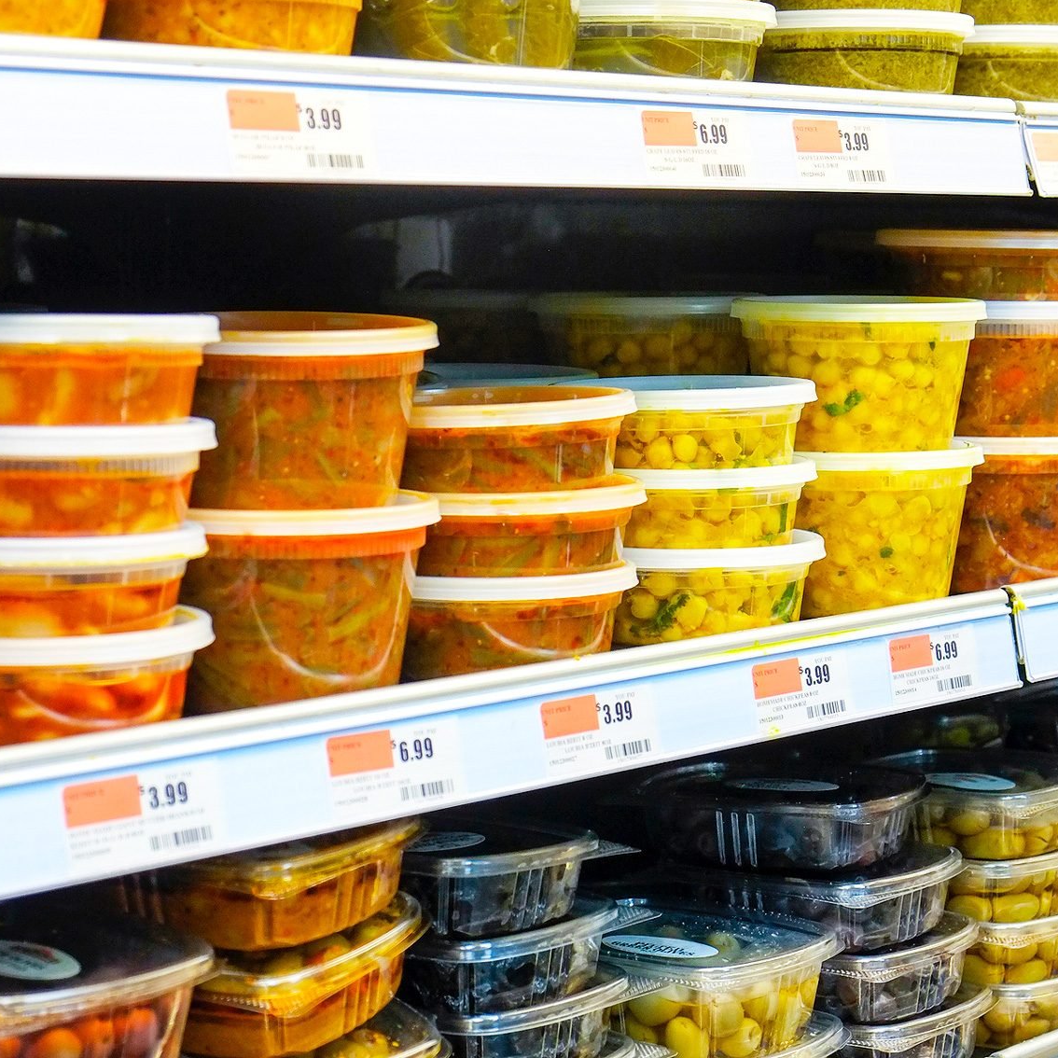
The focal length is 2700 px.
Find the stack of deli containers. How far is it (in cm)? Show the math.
Location: (51, 526)
Opposite edges: (31, 741), (75, 314)
Apparent size = sqrt((75 - 31)^2 + (741 - 314)^2) = 429 px
True size ≈ 15.3 cm
Depth = focal length * true size / apparent size = 2700 * 15.3 / 429 = 96.3 cm
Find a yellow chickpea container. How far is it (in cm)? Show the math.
Location: (868, 364)
Opposite edges: (733, 313), (958, 387)
Apparent size = sqrt((958 - 733)^2 + (387 - 313)^2) = 237 px
True size ≈ 11.0 cm
Depth = focal length * true size / apparent size = 2700 * 11.0 / 237 = 125.3 cm
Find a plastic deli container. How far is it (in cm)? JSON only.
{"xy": [60, 368], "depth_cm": 95.8}
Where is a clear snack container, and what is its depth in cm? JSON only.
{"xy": [45, 684], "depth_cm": 95.6}
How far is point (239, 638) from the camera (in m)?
1.036
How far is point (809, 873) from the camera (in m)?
1.291
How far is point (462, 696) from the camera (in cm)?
103.8
